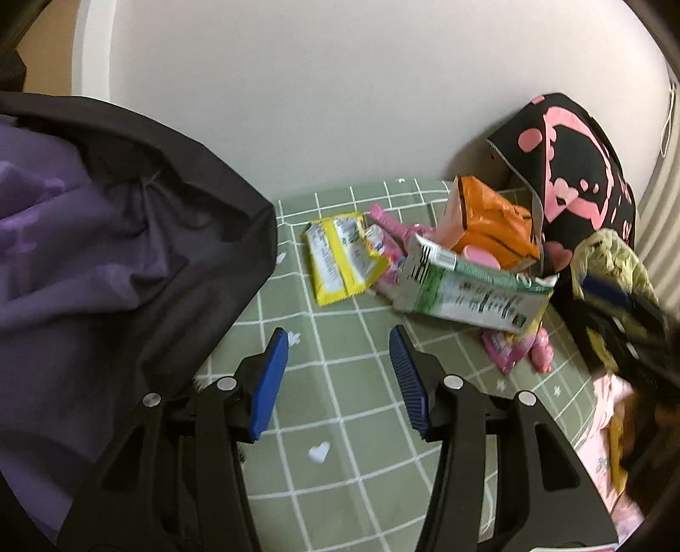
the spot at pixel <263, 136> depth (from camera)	27 centimetres
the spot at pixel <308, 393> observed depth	19 centimetres
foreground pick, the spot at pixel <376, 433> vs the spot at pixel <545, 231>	the spot at pixel <376, 433>
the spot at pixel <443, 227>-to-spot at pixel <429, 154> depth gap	8 centimetres
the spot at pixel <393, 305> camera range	26 centimetres
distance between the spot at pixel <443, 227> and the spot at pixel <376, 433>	21 centimetres
